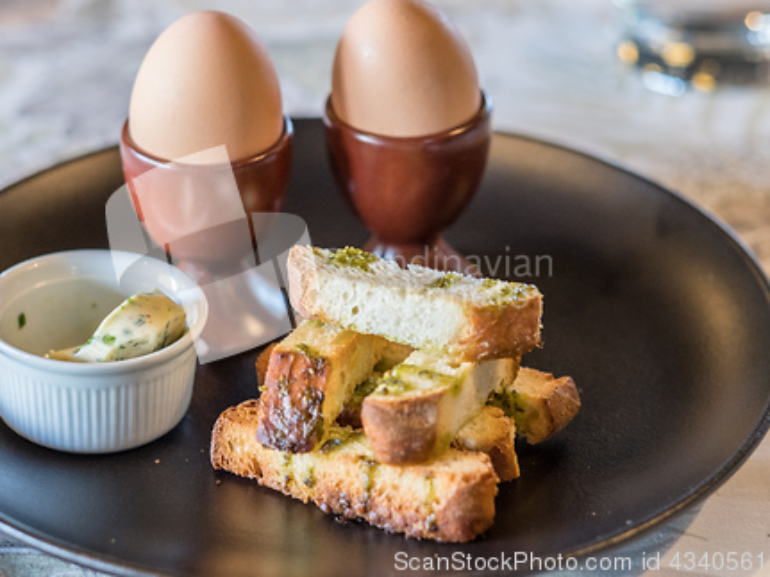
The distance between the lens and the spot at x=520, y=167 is 586 mm.
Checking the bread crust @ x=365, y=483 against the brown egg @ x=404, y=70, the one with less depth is the bread crust.
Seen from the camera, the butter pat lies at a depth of 437 mm.
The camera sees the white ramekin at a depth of 473 mm.
